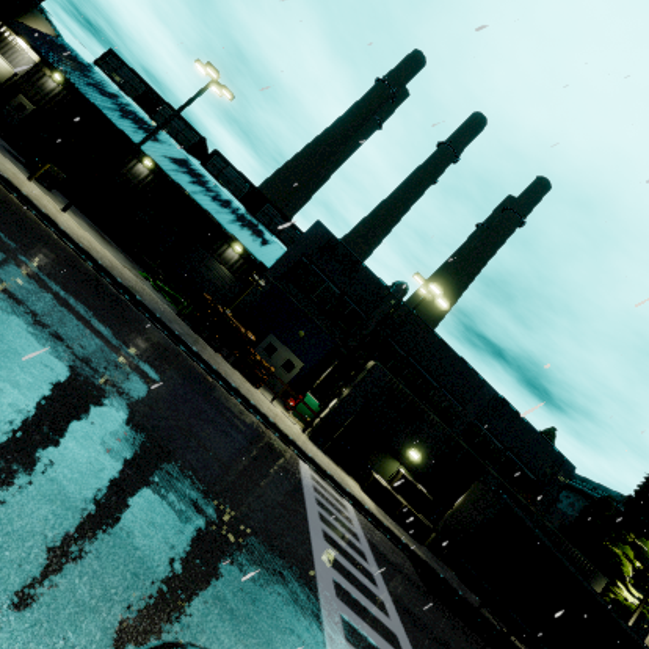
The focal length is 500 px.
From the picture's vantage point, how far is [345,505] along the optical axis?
19.4 m

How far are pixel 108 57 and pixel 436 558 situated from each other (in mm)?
45245

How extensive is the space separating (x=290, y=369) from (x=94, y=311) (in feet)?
64.3

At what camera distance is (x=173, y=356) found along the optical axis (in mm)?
17707

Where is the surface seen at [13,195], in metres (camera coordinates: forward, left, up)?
(19.73, 11.38, 4.92)

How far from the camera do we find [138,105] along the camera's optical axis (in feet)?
141

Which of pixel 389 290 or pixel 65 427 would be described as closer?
pixel 65 427

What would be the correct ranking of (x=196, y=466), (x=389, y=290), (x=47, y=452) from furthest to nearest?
(x=389, y=290)
(x=196, y=466)
(x=47, y=452)

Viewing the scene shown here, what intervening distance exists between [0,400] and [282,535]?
611 centimetres

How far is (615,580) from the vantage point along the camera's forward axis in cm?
2868

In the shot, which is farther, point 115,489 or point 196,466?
point 196,466

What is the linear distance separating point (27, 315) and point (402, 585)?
1239cm

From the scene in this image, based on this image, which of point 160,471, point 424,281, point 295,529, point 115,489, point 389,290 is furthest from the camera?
point 389,290

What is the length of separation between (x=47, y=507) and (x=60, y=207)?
990 inches

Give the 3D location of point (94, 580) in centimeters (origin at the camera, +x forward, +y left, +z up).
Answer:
(526, 213, -240)

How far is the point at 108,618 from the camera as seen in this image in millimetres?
4977

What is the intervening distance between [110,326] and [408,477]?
15.8 metres

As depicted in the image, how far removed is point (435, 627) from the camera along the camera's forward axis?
46.5 feet

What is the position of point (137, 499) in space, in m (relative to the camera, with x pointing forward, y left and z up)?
(7.28, 2.45, -2.30)

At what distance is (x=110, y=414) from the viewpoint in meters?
9.08

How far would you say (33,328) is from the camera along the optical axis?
9.72 meters

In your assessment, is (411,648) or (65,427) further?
(411,648)

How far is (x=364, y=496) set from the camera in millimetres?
23530
